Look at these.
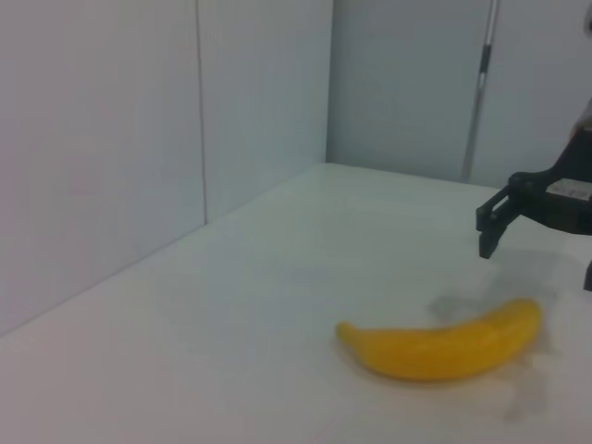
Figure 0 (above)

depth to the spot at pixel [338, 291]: 55.7cm
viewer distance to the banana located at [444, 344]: 43.3cm
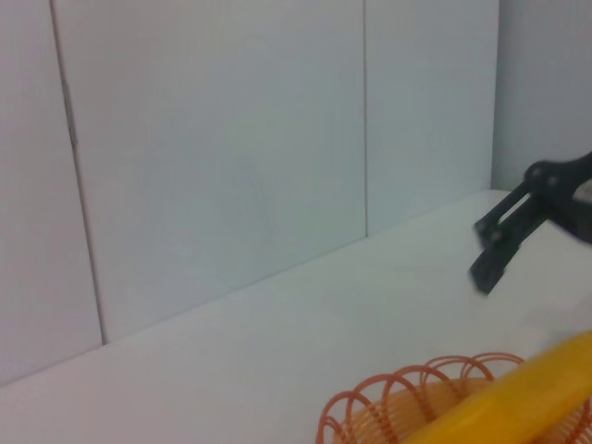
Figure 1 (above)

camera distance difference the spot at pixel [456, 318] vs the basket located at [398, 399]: 18.6cm
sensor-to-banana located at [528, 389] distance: 31.1cm
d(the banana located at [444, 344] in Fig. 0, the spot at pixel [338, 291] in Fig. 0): 14.5cm
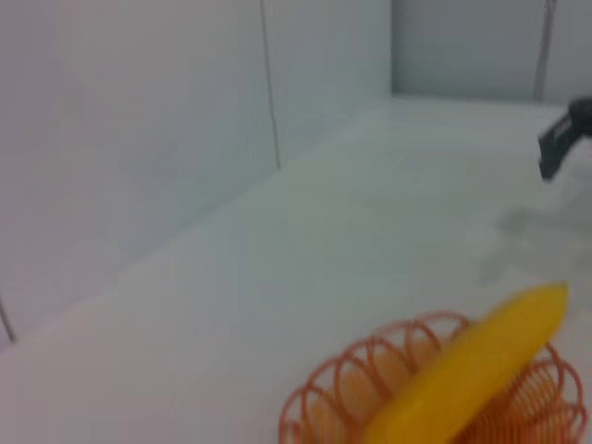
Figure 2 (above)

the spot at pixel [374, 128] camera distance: 86.0cm
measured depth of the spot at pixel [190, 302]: 49.6cm
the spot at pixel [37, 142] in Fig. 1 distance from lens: 44.5cm
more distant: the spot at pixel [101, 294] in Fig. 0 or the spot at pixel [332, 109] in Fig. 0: The spot at pixel [332, 109] in Fig. 0
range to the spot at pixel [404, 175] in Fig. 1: 82.4cm
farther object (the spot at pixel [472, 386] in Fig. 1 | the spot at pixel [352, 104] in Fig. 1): The spot at pixel [352, 104] in Fig. 1
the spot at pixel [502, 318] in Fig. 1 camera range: 53.0cm
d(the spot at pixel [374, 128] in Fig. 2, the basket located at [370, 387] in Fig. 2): 57.5cm
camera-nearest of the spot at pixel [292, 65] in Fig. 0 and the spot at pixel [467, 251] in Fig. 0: The spot at pixel [467, 251] in Fig. 0
